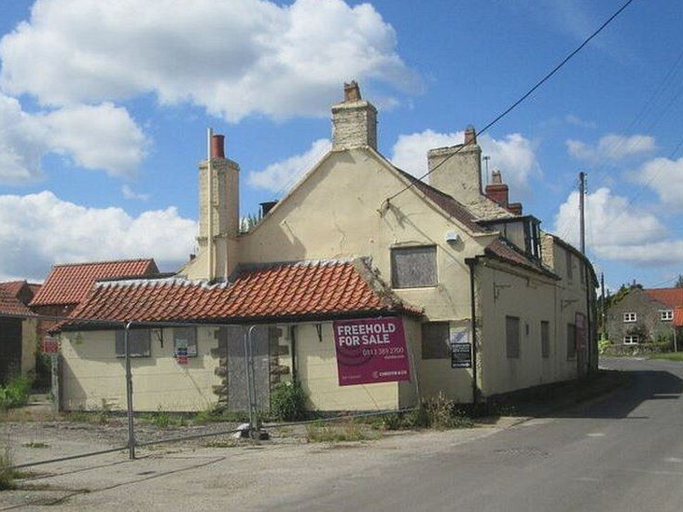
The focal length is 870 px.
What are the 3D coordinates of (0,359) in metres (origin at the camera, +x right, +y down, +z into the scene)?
(-12.00, 3.65, 30.26)

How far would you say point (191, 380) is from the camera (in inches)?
817

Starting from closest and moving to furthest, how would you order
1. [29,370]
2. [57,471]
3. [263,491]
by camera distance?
[263,491] < [57,471] < [29,370]

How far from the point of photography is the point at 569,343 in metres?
32.7

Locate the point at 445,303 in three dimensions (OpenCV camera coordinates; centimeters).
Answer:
(248, 114, 2097)

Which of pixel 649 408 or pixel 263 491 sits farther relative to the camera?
pixel 649 408

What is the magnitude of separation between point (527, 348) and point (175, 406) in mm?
10545

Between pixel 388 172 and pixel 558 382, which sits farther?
pixel 558 382

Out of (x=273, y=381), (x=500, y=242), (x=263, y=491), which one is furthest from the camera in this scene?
(x=500, y=242)

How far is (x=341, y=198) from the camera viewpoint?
73.1 feet

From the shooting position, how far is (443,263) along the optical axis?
69.1 ft

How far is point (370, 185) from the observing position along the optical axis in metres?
22.1

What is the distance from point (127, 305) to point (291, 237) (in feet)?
15.0

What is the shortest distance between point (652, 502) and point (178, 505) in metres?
5.04

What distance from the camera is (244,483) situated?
1086 cm

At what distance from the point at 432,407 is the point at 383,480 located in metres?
7.88

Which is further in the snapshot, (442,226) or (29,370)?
(29,370)

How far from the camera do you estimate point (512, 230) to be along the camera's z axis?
27535 mm

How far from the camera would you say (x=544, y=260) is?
29.6 m

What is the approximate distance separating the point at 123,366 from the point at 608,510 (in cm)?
1459

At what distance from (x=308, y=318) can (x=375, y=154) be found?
4805 mm

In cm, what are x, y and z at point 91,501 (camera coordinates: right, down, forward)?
(-278, 274, 963)

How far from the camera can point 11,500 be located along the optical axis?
9617mm
